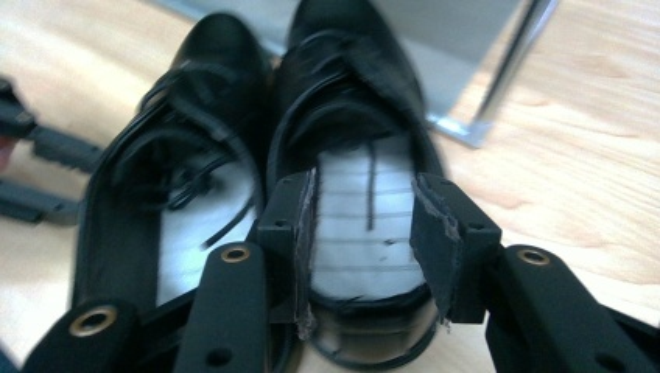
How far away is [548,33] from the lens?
313mm

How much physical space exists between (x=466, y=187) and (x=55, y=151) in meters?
0.26

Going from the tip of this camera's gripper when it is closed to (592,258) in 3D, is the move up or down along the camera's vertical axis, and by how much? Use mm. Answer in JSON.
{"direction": "down", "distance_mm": 39}

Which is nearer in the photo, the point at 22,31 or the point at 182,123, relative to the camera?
the point at 182,123

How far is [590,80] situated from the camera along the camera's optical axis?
0.28 metres

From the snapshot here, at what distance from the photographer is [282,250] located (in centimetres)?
7.5

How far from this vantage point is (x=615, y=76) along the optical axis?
0.28m

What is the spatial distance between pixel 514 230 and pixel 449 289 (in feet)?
0.57

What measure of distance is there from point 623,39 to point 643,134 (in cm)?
10.9

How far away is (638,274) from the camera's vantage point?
206 mm

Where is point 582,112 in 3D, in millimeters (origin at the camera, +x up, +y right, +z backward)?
(59, 202, -268)

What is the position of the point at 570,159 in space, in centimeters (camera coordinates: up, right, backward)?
(2.0, 17.8, -24.7)

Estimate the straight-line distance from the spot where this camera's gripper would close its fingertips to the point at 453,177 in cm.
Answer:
15.5

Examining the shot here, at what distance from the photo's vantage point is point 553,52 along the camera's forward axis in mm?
302

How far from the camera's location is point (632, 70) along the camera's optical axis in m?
0.29

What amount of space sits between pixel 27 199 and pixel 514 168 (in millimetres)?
295

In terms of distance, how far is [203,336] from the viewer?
50mm

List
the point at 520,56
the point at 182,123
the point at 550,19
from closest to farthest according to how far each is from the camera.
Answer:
1. the point at 182,123
2. the point at 520,56
3. the point at 550,19

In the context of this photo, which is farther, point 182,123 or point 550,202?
point 550,202

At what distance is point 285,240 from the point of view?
74 millimetres

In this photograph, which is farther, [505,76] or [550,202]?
[550,202]

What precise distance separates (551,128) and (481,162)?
2.67 inches

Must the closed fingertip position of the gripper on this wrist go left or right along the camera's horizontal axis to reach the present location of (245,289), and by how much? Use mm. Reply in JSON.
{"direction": "left", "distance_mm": 24}

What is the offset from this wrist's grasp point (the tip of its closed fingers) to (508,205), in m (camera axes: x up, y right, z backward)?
(-0.007, 0.114, -0.119)

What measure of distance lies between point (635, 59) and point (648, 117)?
0.216 feet

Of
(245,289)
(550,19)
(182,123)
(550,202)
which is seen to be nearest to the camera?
(245,289)

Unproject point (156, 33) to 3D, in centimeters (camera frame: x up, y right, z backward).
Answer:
(15.3, -17.3, -33.6)
